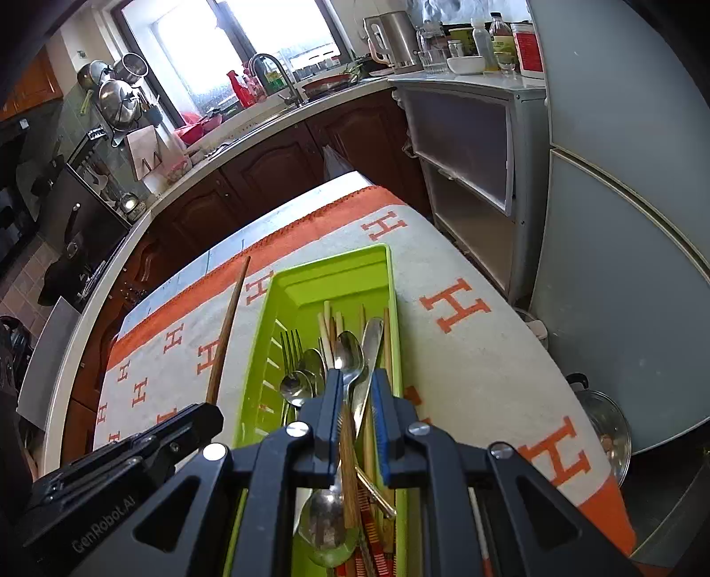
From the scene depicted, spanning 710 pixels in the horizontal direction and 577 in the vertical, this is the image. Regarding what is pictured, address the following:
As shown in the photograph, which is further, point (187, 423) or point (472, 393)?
point (472, 393)

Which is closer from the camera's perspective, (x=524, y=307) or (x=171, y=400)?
(x=171, y=400)

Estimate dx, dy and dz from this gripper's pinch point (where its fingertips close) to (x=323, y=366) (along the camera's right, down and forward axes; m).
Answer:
(-0.026, 0.010, 0.074)

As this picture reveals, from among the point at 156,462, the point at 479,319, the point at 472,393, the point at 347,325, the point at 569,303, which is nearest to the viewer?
the point at 156,462

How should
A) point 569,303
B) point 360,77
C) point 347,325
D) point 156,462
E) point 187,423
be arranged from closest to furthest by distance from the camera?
point 156,462 → point 187,423 → point 347,325 → point 569,303 → point 360,77

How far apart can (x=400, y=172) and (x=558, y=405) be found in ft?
3.622

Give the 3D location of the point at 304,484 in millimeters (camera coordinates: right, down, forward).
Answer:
(-15, 52, 65)

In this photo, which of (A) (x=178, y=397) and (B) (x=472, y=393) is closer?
(B) (x=472, y=393)

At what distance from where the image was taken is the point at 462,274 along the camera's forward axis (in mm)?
239

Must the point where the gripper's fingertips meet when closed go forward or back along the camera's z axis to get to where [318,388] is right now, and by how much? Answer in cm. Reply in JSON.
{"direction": "forward", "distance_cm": 7.0}

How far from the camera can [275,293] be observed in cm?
25.4

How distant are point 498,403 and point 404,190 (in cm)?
110.7

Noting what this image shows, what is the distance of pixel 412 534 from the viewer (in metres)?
0.118

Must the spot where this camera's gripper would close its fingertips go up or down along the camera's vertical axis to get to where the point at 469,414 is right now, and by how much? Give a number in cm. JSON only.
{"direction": "down", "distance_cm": 3.8}

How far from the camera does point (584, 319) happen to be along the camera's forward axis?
447mm

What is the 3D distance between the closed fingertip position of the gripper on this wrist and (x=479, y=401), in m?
0.098

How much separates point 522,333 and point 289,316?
0.213 metres

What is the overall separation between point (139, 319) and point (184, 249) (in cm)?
66.5

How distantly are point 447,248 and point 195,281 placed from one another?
16.73 inches

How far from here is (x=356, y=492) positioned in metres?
0.134

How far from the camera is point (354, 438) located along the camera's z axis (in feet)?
0.553

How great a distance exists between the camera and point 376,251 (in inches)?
9.27

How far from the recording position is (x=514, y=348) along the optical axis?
0.180m

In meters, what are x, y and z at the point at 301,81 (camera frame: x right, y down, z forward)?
(-0.286, -1.191, 1.051)

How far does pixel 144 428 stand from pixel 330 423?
0.354 meters

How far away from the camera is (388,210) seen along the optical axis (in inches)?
13.50

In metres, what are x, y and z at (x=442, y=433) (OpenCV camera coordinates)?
(0.028, 0.041, 0.077)
